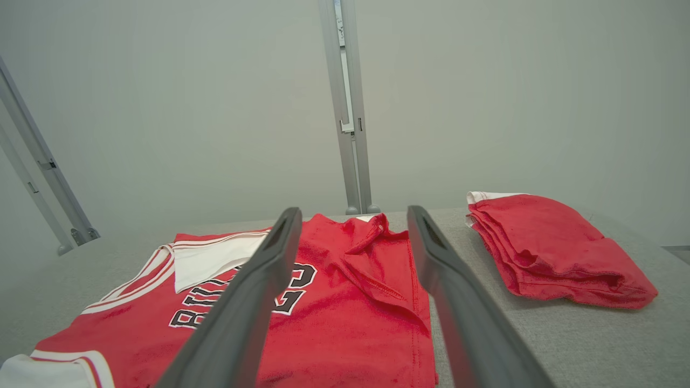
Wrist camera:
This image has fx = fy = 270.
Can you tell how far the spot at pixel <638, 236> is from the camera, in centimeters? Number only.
36.1
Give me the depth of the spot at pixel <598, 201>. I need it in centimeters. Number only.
72.2
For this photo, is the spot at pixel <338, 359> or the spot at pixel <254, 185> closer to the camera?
spot at pixel <338, 359>
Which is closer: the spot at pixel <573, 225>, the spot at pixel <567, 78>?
spot at pixel <573, 225>
